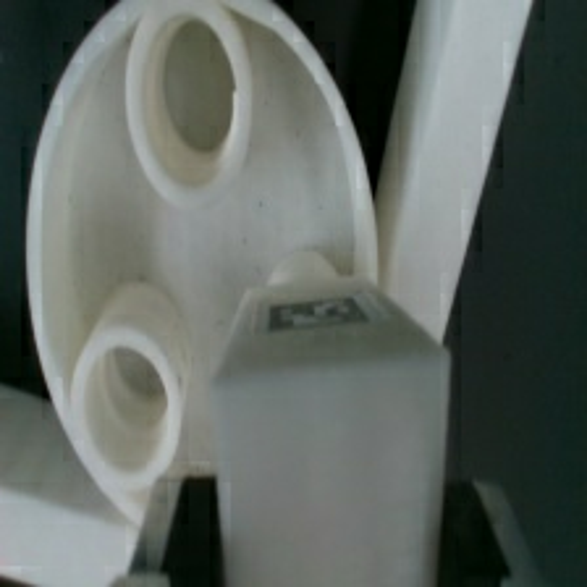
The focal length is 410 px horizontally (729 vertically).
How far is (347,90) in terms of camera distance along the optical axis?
0.466 feet

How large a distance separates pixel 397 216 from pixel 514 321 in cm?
7.2

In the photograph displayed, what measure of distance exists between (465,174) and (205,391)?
97 mm

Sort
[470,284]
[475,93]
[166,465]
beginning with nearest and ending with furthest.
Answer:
1. [475,93]
2. [166,465]
3. [470,284]

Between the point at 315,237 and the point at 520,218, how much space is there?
0.079 m

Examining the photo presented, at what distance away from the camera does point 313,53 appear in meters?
0.110

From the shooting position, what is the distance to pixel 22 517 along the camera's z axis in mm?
135

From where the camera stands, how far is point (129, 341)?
12.6 cm

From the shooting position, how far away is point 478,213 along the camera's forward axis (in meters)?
0.155

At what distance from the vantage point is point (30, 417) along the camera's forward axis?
15.8cm

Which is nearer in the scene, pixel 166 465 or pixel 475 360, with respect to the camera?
pixel 166 465

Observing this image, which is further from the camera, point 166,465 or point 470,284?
point 470,284

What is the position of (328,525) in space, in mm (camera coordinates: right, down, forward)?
(6, 24, 73)

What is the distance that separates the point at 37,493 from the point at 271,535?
0.109 meters

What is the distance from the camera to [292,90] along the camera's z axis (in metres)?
0.130

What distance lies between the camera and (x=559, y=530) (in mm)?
190

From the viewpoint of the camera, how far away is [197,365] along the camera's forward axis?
0.150m

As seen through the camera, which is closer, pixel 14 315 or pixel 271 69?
pixel 271 69

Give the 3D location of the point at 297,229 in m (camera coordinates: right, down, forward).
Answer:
(0.000, -0.011, 0.141)

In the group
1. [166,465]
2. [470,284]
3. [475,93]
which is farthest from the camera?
[470,284]

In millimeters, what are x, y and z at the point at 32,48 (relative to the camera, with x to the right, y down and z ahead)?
(-85, -43, 133)

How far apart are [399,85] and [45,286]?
0.388ft

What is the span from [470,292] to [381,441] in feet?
0.344
